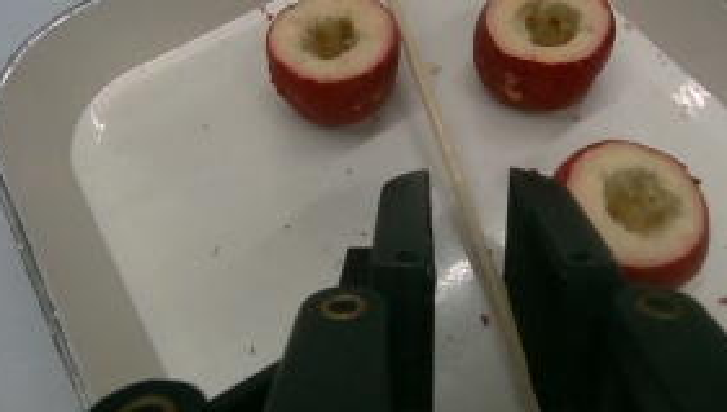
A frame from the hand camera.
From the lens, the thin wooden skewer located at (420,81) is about 13.2 cm away.
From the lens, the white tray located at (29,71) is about 12.7 cm away.
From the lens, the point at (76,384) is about 9.4 cm away.
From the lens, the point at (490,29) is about 11.5 cm away.
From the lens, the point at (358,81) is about 11.4 cm away.
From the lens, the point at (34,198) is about 11.6 cm away.
